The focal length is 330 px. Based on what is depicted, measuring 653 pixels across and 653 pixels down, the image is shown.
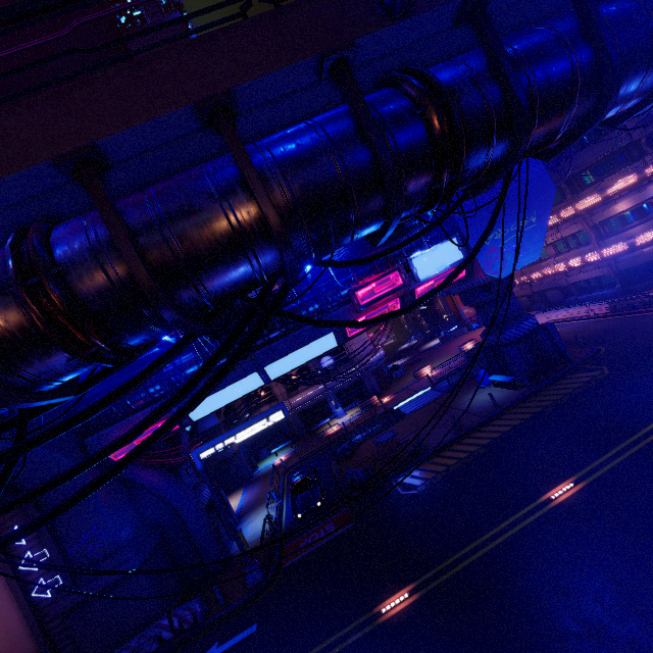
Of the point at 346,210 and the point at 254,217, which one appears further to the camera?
the point at 346,210

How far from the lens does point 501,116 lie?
428 centimetres

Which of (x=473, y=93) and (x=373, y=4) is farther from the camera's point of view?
(x=473, y=93)

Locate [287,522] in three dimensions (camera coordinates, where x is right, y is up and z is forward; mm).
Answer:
(-2525, -12623, 20984)

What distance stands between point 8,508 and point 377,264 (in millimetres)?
18128

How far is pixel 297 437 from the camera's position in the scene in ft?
127

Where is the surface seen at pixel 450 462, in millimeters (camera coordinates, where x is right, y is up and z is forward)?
(6917, -7601, 18219)

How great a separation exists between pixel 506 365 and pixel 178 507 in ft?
77.7

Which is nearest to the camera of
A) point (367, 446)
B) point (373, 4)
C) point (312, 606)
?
point (373, 4)

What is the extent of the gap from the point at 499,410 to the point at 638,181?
22.3 meters

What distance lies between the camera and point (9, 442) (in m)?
13.6

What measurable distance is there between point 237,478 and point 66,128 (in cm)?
3510

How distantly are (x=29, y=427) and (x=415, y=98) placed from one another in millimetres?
19608

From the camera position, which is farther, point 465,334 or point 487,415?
point 465,334

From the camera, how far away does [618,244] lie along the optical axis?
27.6 metres

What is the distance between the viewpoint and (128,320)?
12.4 feet

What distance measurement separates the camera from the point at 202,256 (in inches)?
147

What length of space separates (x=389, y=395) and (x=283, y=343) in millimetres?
21502

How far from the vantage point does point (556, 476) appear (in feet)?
43.8

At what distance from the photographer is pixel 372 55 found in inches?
159

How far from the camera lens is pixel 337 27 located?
3.67 metres

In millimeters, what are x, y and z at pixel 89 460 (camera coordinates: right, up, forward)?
(-3721, -2104, 5121)

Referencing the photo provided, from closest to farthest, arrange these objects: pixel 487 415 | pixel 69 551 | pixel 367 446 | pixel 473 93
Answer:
1. pixel 473 93
2. pixel 69 551
3. pixel 487 415
4. pixel 367 446
